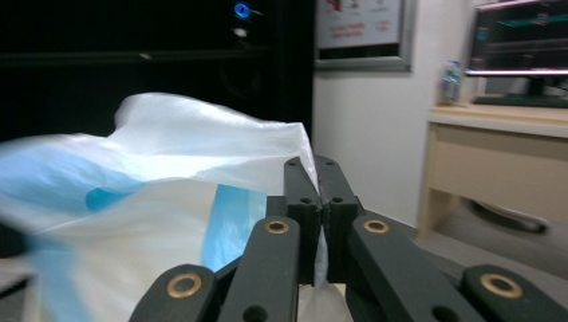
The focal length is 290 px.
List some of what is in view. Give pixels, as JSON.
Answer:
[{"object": "film", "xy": [166, 176]}]

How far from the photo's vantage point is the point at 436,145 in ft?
4.626

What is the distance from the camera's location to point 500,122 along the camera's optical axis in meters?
1.174

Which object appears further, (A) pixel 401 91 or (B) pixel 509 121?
(A) pixel 401 91

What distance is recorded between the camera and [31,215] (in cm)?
15.9

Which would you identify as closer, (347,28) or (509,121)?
(509,121)

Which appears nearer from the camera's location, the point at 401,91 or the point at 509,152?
the point at 509,152

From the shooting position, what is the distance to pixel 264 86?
1627 millimetres

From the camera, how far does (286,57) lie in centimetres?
151.0

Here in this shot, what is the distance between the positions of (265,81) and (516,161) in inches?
48.00

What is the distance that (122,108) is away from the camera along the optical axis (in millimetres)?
1209

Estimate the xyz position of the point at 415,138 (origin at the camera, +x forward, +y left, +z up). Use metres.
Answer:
(1.444, -0.660, 0.109)

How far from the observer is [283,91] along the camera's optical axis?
1559 mm

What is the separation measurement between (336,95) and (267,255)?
1.711 m

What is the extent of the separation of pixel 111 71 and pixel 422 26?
52.18 inches

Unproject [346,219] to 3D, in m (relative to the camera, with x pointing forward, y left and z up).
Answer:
(0.085, -0.019, -0.017)

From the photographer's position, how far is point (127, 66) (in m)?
1.178

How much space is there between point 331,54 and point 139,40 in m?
0.979
